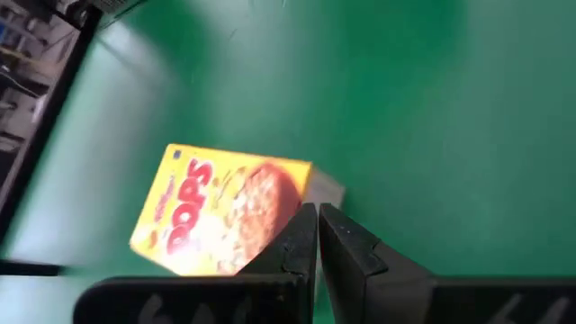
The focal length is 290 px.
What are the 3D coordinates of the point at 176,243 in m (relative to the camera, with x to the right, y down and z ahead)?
(-0.062, 0.043, 0.157)

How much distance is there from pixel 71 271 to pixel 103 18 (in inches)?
18.68

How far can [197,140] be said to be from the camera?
256 millimetres

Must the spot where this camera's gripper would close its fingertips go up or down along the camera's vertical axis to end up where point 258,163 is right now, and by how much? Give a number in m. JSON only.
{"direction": "up", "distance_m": 0.020}

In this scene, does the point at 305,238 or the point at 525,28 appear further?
the point at 525,28

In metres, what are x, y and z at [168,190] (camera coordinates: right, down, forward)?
(-0.073, 0.015, 0.175)

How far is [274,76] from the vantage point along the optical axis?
0.236 m

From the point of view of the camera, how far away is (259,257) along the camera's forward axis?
6.6cm

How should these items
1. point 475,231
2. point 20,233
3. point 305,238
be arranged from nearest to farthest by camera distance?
point 305,238 → point 475,231 → point 20,233

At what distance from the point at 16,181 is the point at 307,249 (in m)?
0.554

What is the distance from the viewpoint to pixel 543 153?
128 mm

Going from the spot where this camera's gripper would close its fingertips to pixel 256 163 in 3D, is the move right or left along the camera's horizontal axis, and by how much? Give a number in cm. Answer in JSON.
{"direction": "left", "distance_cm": 2.7}

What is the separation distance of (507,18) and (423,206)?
114mm

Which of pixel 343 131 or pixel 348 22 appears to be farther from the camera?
pixel 348 22

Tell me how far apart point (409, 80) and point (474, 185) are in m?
0.072

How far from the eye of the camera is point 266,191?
141 mm

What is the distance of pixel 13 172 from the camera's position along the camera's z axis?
44.1 cm

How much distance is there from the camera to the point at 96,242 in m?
0.280

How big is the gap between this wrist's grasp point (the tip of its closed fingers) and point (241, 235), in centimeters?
4.7

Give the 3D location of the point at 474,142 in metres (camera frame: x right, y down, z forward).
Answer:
(0.092, -0.011, 0.144)

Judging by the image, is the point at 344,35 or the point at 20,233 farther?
the point at 20,233

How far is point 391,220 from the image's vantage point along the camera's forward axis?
0.149 meters

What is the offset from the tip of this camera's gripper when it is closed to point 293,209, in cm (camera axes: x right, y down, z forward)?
(-0.9, 0.1, 2.2)

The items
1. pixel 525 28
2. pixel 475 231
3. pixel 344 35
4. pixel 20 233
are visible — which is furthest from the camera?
pixel 20 233

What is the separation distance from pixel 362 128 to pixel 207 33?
0.749ft

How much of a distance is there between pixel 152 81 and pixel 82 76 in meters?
0.239

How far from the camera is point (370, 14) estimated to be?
0.683 feet
